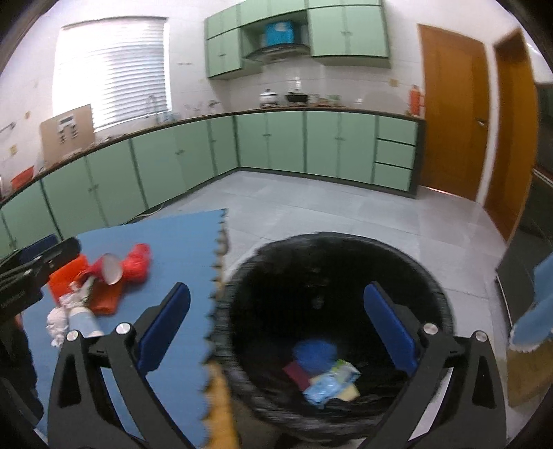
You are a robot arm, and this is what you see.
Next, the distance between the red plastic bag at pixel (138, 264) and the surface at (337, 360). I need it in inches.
approximately 17.2 inches
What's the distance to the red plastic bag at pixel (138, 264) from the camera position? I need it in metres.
approximately 0.313 metres
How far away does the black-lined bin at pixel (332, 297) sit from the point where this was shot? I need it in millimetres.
approximately 401 millimetres
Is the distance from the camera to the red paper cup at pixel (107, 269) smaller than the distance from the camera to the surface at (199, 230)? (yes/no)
yes
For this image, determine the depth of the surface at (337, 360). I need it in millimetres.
approximately 376 millimetres
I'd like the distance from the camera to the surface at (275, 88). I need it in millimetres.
approximately 2339 millimetres
